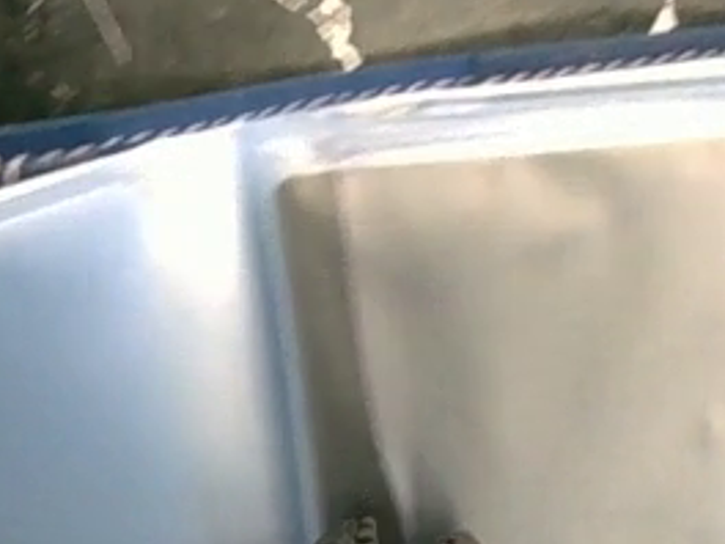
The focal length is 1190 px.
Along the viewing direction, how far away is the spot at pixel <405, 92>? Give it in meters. 0.14 m.
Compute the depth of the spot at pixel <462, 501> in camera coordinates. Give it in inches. 6 in.
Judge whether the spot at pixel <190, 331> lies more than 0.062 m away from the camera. Yep.
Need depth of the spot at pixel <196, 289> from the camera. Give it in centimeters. 13 cm.
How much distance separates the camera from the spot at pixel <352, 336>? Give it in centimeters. 13 cm.
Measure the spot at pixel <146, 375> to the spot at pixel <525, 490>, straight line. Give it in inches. 2 in.
